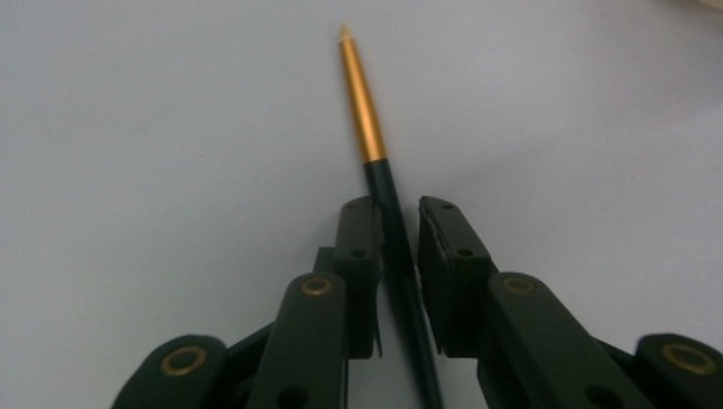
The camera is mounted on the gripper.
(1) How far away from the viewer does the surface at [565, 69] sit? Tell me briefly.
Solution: Roughly 11.5 centimetres.
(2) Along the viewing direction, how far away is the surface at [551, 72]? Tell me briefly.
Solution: Around 11.4 centimetres.
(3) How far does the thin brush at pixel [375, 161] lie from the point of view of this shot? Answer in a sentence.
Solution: The depth is 10.7 centimetres.
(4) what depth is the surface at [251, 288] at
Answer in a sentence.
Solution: It's roughly 10.8 centimetres from the lens.
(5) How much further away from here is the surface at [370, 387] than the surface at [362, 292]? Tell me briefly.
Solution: By about 4.0 centimetres.
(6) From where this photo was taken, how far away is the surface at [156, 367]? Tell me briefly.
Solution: Close to 5.4 centimetres.
